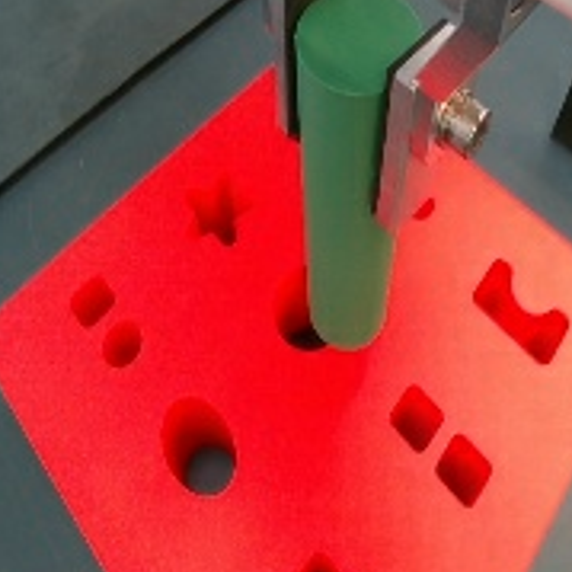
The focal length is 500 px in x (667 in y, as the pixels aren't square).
**Need depth of point [39, 436] from the camera. I need it in cm. A rough figure will do. Reply in plain English.**
The picture puts point [39, 436] at a depth of 22 centimetres.

**At what distance from the camera does point [305, 170] appear in cm? A rough figure will do. Reply in plain English.**
Seen from the camera, point [305, 170] lies at a depth of 15 centimetres.

**Let me know whether point [496, 365] is farther from the camera than 50 centimetres.**
no

**How far does point [500, 394] lie from the point of view of this shot in cm? A rough figure will do. Reply in plain English.**
In this image, the depth of point [500, 394] is roughly 22 centimetres.

**how far is point [500, 394] from point [496, 365] in real life
I need it in cm. A rough figure will do. Reply in plain English.**
The real-world distance between point [496, 365] and point [500, 394] is approximately 1 centimetre.

**Looking at this photo, what's the depth of point [103, 503] in cm? A rough figure will do. Reply in plain English.**
Point [103, 503] has a depth from the camera of 21 centimetres.

**Is point [257, 59] more than 20 centimetres from where the picture was taken?**
yes

